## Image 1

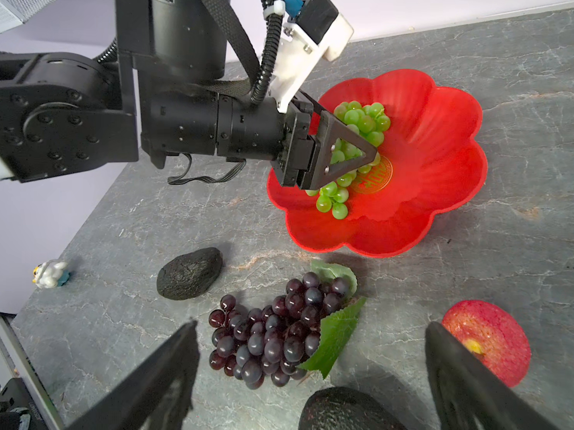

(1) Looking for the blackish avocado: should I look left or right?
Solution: left
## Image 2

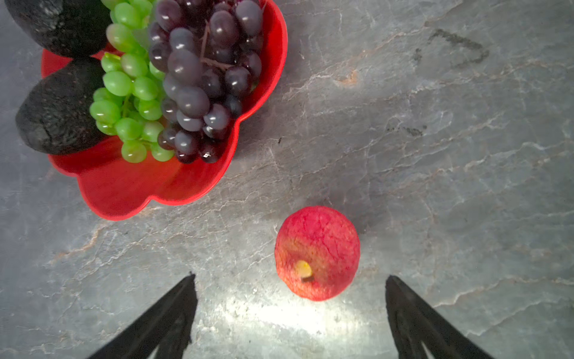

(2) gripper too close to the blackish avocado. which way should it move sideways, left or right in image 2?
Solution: right
